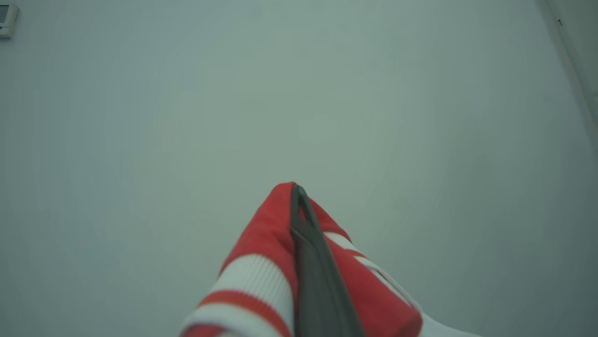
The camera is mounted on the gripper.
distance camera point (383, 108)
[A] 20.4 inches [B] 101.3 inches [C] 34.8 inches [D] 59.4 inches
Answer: A
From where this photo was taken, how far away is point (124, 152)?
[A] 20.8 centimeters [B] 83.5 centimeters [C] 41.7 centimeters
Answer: C
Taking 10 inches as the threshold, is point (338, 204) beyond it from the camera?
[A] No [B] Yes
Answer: B
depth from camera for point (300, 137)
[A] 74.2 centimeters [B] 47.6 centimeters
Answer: B
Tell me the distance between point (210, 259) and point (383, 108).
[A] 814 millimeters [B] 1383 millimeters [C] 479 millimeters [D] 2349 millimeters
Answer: C
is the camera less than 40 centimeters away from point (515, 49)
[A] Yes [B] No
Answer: B
